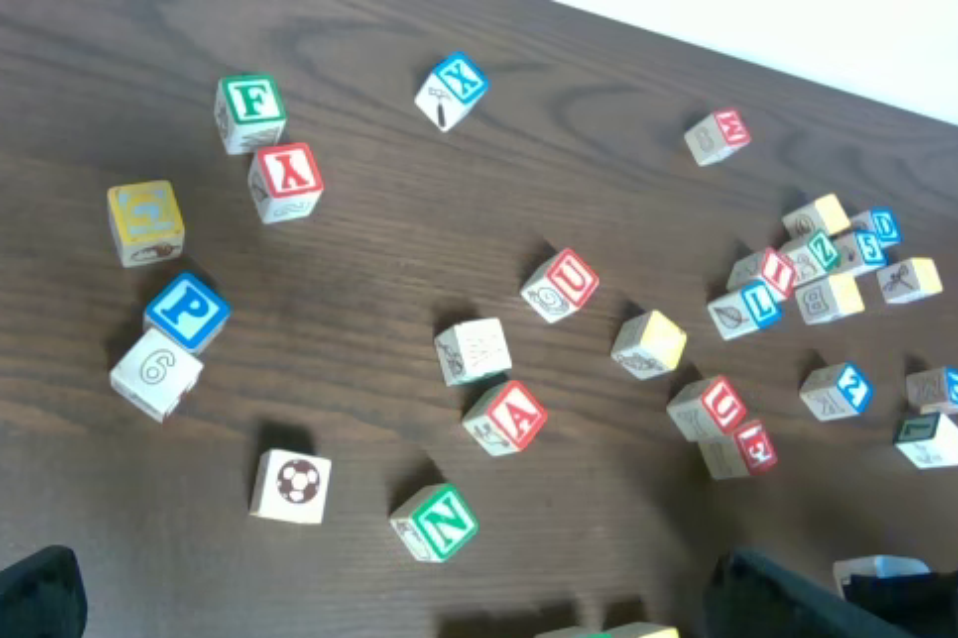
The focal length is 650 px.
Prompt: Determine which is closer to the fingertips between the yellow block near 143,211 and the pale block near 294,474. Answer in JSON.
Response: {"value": "pale block"}

